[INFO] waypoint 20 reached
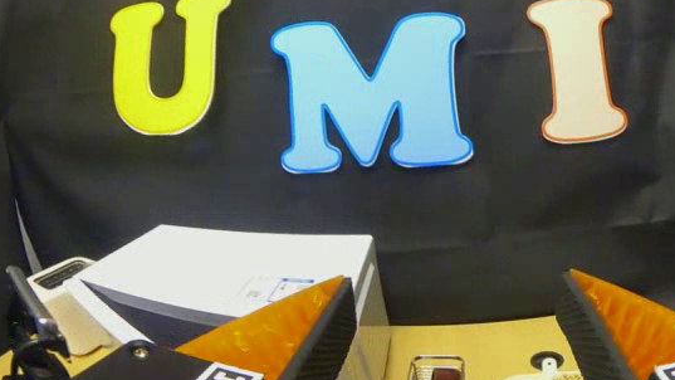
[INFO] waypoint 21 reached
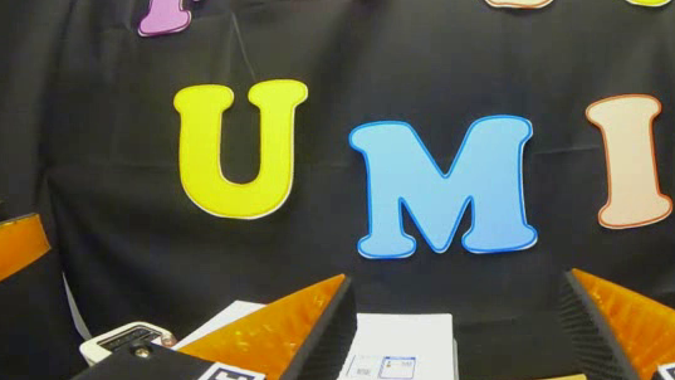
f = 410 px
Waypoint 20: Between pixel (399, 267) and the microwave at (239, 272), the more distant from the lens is pixel (399, 267).
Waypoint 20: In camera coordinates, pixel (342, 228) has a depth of 744 mm.
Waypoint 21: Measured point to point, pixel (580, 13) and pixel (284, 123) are 658 mm apart.
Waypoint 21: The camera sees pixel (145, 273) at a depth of 863 mm.
